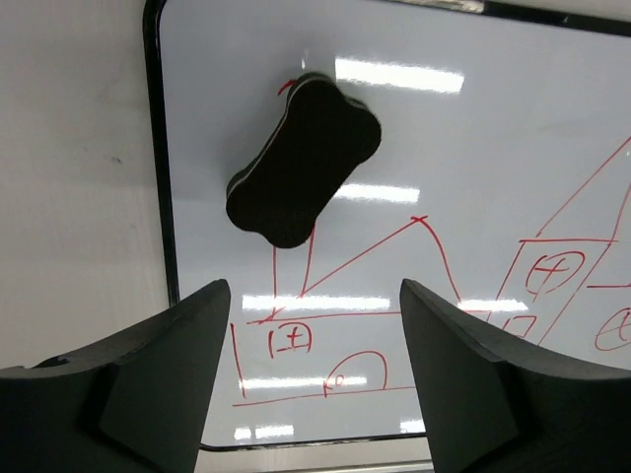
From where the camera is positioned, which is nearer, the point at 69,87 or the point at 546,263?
the point at 69,87

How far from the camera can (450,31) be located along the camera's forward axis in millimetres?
154

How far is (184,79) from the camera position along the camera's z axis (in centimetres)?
15.2

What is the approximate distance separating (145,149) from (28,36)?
0.054 metres

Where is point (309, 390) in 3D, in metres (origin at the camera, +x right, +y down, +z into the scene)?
(-0.006, 0.100, 0.262)

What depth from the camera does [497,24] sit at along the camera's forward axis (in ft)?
0.508

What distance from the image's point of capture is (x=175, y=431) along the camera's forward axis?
100mm

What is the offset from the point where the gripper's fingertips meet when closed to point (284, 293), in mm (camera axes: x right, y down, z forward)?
(-16, 10, 62)

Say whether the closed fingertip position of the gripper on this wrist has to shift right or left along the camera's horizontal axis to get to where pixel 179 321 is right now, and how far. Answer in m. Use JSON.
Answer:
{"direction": "left", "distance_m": 0.035}

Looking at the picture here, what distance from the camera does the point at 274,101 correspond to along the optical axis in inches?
6.26

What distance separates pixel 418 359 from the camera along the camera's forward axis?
0.133 m

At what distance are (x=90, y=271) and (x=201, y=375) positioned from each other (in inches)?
4.26

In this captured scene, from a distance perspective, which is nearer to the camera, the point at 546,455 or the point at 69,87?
the point at 546,455

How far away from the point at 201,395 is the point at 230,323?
0.095 meters

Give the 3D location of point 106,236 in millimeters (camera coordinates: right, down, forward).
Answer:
(-101, -3, 184)

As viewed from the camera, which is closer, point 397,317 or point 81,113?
point 81,113

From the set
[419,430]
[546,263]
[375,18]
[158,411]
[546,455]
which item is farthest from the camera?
[419,430]

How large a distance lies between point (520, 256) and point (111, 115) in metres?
0.219

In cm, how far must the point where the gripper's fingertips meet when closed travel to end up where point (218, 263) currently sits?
6.8

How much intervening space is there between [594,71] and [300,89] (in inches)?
5.21

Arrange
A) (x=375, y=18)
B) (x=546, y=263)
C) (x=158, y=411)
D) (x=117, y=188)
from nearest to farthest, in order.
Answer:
(x=158, y=411) < (x=375, y=18) < (x=117, y=188) < (x=546, y=263)

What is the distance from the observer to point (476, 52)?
0.159m

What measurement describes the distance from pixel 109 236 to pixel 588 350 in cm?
32.1

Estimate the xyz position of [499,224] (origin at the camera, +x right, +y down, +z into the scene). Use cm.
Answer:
(9.7, -1.0, 20.7)

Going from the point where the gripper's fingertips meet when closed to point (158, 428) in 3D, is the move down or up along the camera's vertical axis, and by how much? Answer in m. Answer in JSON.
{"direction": "down", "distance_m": 0.026}

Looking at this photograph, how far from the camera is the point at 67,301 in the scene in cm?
19.9

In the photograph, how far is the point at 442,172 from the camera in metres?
0.186
